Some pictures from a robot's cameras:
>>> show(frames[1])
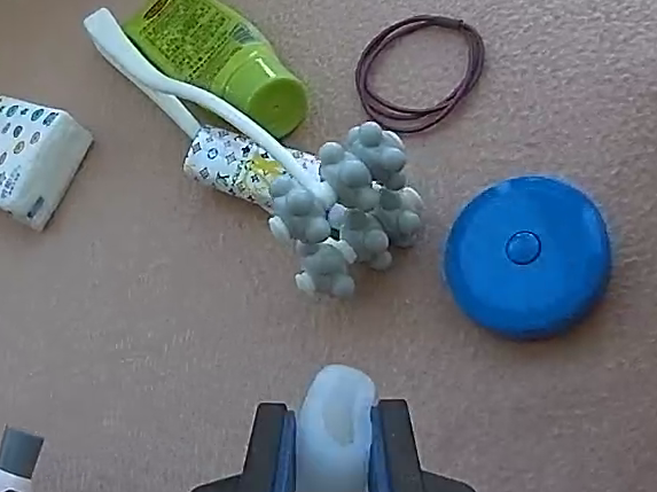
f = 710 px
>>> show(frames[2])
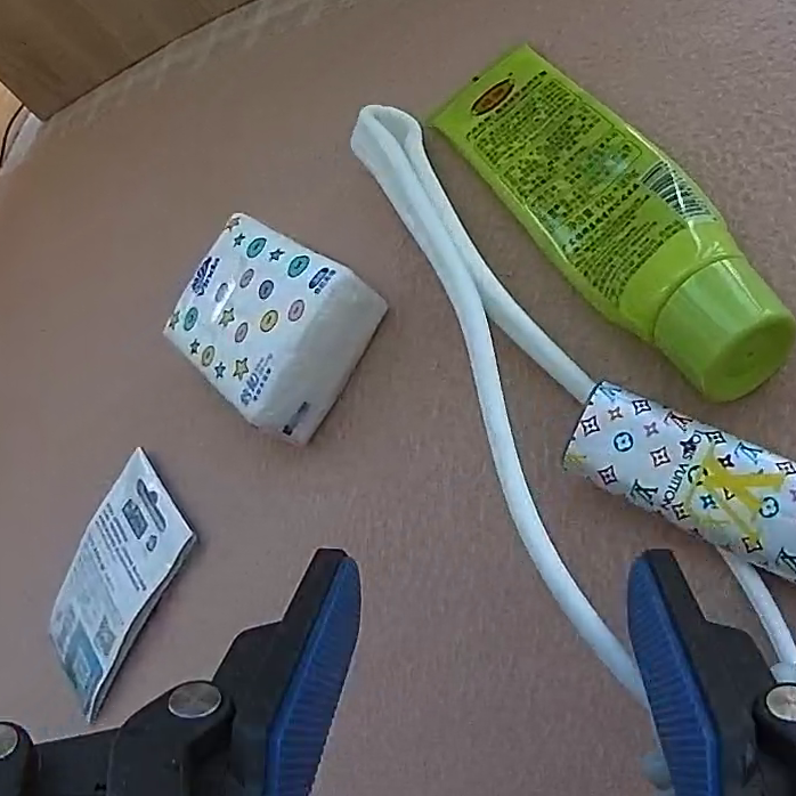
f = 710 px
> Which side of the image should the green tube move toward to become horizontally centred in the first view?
right
